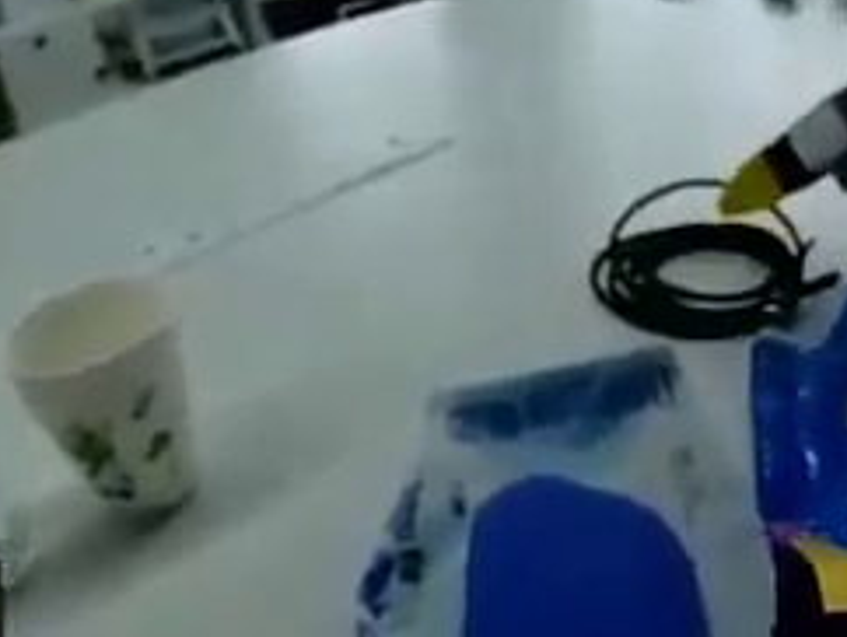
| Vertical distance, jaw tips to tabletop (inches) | 4.4 |
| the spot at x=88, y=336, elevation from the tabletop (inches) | 2.6 |
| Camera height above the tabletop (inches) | 8.3 |
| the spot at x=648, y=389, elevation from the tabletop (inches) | 1.0 |
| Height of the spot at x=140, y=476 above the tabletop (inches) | 1.0 |
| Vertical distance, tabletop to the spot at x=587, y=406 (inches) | 0.8 |
